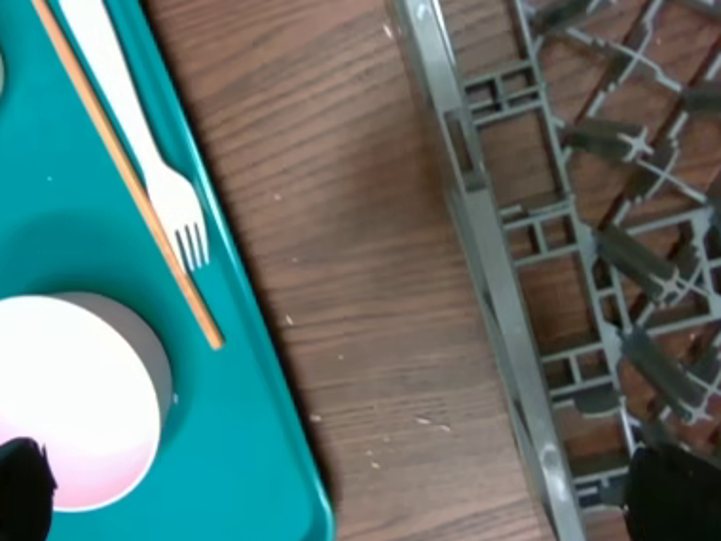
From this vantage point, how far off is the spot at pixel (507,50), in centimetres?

28.9 cm

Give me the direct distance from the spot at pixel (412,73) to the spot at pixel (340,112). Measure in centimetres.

4.1 cm

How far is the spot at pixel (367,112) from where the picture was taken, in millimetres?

308 mm

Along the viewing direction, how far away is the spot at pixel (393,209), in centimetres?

32.0 cm

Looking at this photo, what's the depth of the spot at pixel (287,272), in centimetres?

33.4 cm

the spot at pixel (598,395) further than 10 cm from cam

Yes

